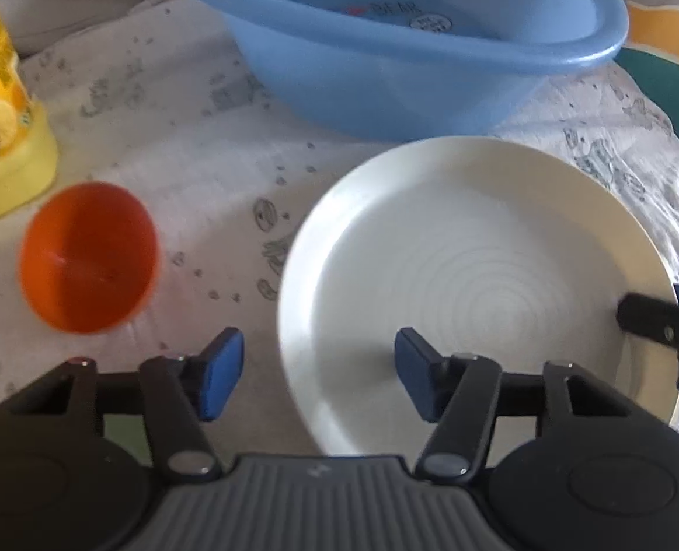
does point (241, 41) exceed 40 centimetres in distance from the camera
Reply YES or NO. NO
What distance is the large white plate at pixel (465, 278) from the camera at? about 19 centimetres
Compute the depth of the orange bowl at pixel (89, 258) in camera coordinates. about 18 centimetres
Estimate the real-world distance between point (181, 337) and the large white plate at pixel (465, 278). about 13 centimetres
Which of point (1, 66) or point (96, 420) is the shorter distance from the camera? point (96, 420)
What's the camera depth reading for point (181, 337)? about 18 centimetres
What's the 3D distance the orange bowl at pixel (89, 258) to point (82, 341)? about 4 centimetres
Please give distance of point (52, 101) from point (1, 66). about 8 centimetres
